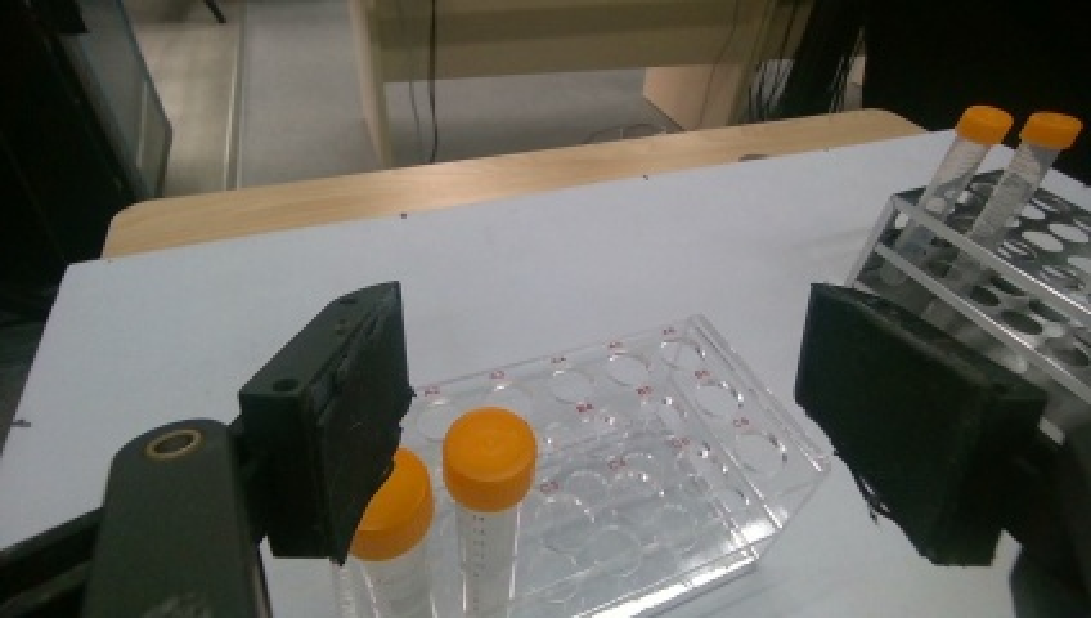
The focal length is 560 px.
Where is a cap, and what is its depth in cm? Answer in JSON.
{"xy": [490, 444], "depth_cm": 12.2}
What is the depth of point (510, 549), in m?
0.14
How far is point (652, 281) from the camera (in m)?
0.36
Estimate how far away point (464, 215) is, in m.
0.41
